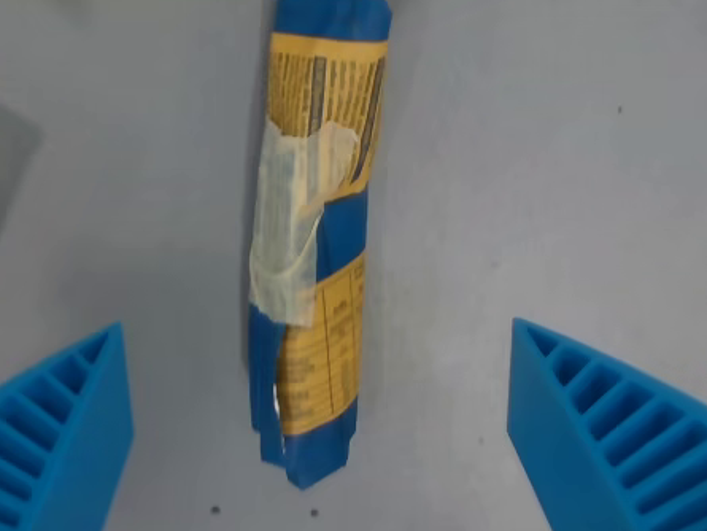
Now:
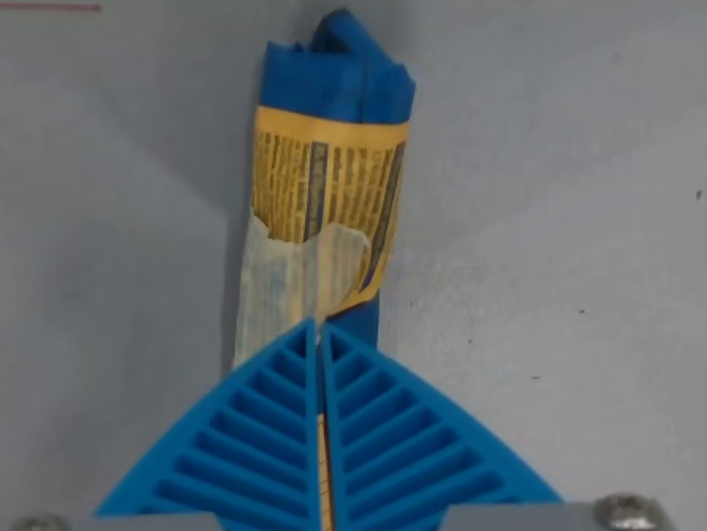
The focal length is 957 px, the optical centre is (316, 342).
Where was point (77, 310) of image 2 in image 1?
[126, 206]
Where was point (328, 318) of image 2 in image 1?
[326, 203]
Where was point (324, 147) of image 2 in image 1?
[324, 60]
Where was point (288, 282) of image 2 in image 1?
[296, 168]
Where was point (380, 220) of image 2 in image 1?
[366, 121]
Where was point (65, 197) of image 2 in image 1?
[119, 112]
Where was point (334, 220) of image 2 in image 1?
[331, 119]
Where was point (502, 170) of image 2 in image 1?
[465, 89]
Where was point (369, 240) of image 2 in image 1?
[358, 138]
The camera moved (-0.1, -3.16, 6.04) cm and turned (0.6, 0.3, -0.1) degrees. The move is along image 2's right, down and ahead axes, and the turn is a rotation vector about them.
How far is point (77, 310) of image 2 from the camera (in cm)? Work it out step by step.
In image 1: (126, 206)
Lens distortion: small
Corrected for the turn = (126, 206) rotated by (-0.6, -0.3, 0.1) degrees = (121, 216)
Disparity in y = 216 − 310 = -94 px
Pixels from centre = 216 − 342 = -126 px
Depth = (focal length × move down − pixels from centre × move ahead) ÷ disparity = (957 × (-3.16) − (-126) × 6.04) ÷ (-94) = (-3024.12 − (-761.04)) ÷ (-94) = -2263.08 ÷ (-94) = 24.1 cm
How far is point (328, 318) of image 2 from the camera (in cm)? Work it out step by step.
In image 1: (326, 203)
Lens distortion: small
Corrected for the turn = (326, 203) rotated by (-0.6, -0.3, 0.1) degrees = (321, 213)
Disparity in y = 213 − 318 = -105 px
Pixels from centre = 213 − 342 = -129 px
Depth = (focal length × move down − pixels from centre × move ahead) ÷ disparity = (957 × (-3.16) − (-129) × 6.04) ÷ (-105) = (-3024.12 − (-779.16)) ÷ (-105) = -2244.96 ÷ (-105) = 21.4 cm
